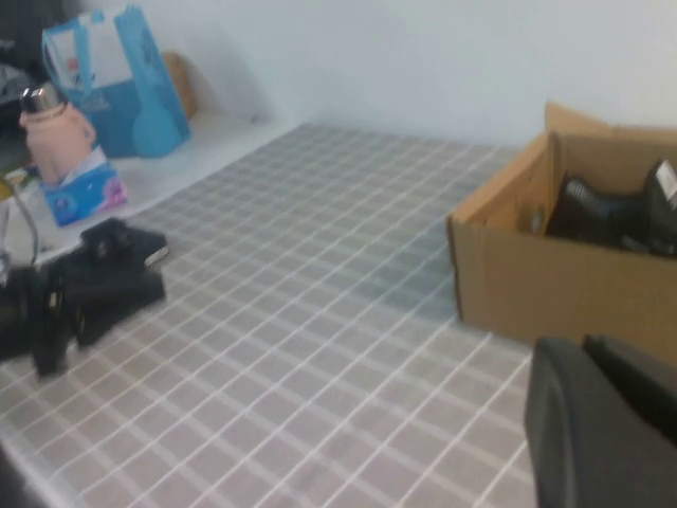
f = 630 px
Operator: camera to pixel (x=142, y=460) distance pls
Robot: 0.595 meters
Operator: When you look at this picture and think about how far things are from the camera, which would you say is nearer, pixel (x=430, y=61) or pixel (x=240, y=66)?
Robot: pixel (x=430, y=61)
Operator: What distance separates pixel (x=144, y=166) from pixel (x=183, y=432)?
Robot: 0.834 meters
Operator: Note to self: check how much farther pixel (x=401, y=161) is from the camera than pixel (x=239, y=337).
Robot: 0.339 meters
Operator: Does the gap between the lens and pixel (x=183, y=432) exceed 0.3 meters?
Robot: yep
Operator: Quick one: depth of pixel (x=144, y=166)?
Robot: 1.326 meters
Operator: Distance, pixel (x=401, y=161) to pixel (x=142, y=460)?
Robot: 0.664 meters
